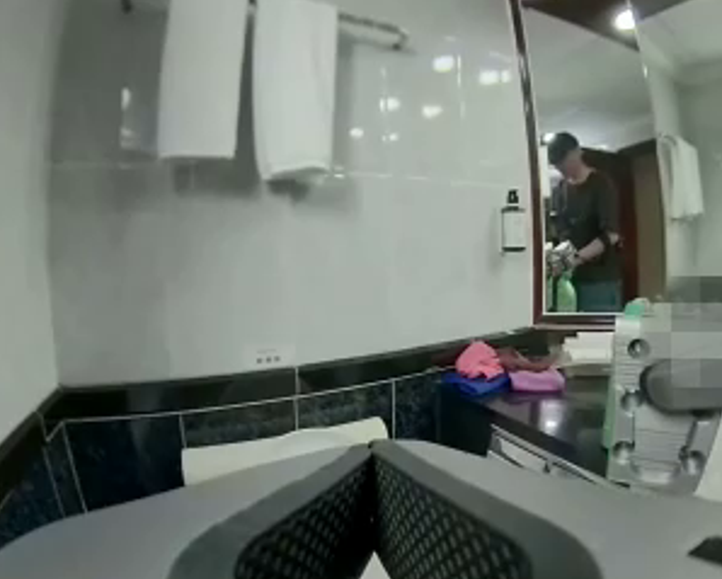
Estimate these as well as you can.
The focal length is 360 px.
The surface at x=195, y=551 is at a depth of 59 millimetres.
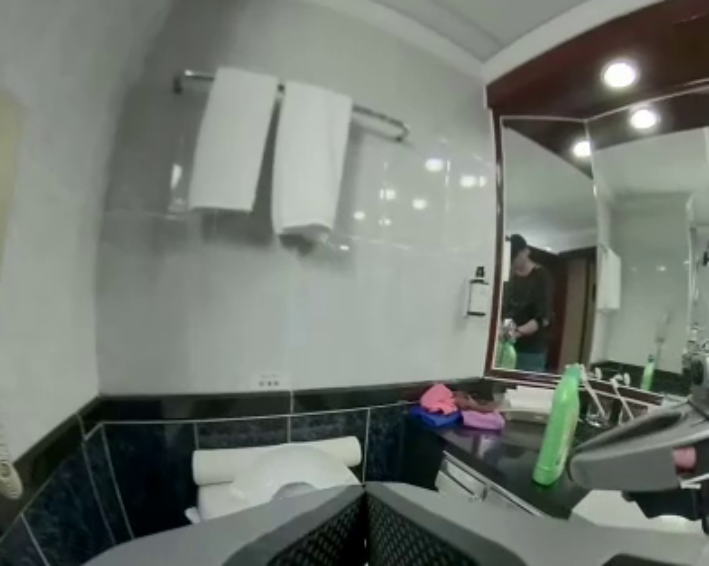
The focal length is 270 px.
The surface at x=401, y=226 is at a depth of 781 millimetres.
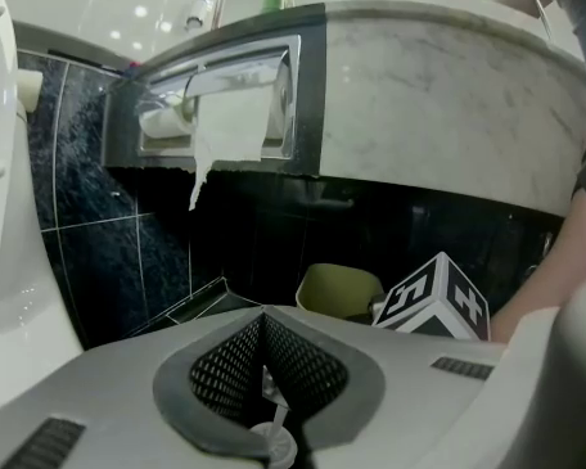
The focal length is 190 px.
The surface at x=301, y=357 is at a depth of 83 millimetres.
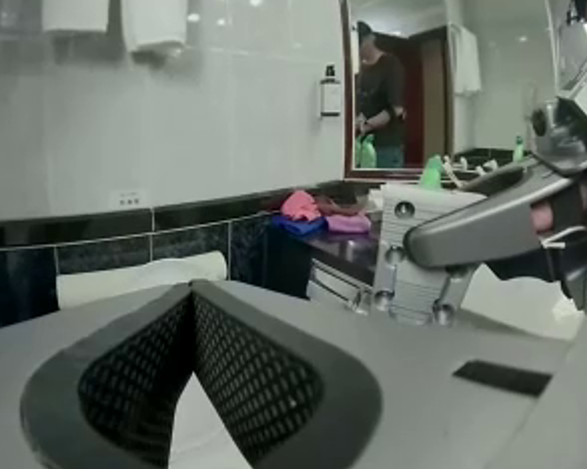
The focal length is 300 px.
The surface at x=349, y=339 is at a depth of 87 millimetres.
